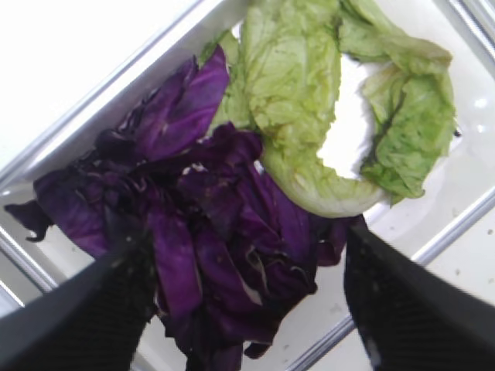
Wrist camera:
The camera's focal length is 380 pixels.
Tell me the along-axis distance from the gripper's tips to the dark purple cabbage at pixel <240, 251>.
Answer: 5.2cm
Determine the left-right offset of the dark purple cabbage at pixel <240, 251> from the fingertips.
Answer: left: 0.4cm
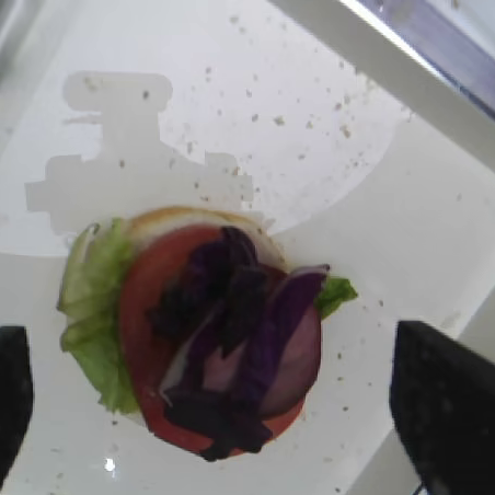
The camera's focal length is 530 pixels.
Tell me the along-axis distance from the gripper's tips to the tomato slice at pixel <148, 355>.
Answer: 6.0cm
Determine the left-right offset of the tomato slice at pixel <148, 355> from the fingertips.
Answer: left: 2.2cm
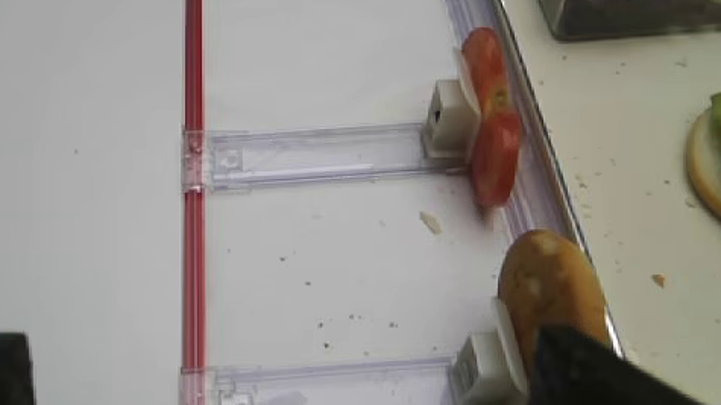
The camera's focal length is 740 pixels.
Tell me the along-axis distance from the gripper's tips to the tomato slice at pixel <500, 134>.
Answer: 23.2cm
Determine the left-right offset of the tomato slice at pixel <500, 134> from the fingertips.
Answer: right: 10.5cm
